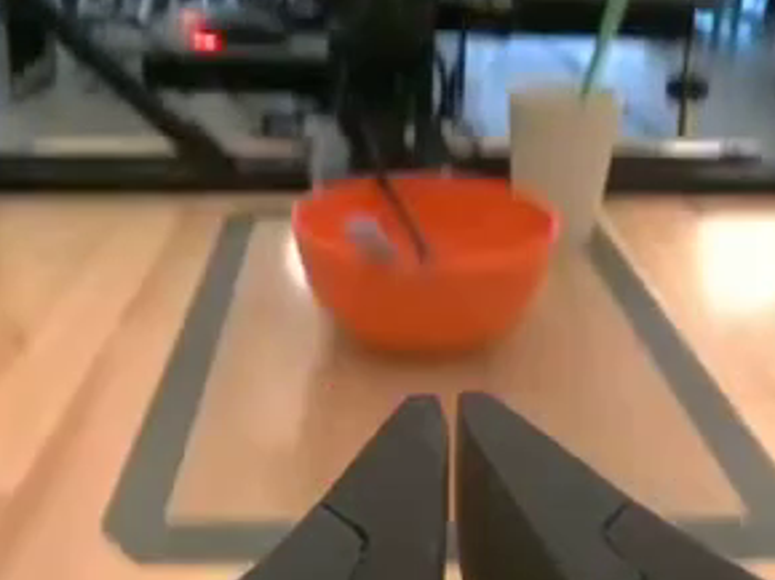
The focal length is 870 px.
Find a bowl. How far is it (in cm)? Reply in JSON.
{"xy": [420, 306], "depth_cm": 43.7}
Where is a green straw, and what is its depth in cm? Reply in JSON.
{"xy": [605, 30], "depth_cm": 61.7}
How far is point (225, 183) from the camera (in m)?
0.753
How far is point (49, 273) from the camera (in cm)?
59.2
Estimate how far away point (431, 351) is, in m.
0.491
